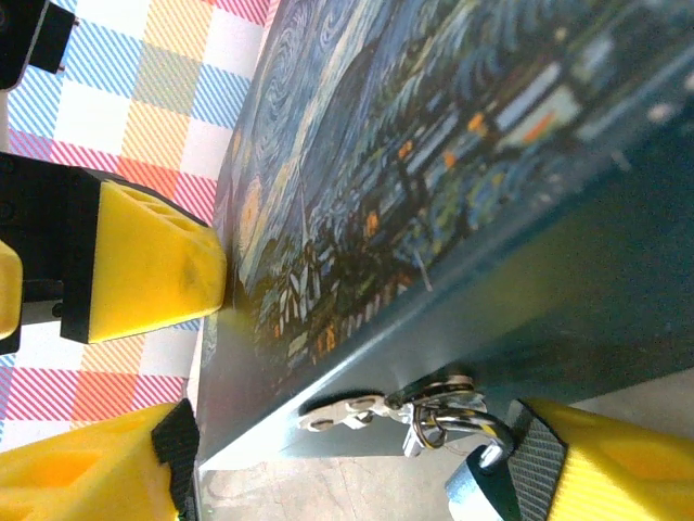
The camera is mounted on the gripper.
which direction should the robot hand go, and how much, to face the small metal hasp seen at (347, 410) straight on Answer: left by 0.000 m, up by 0.013 m
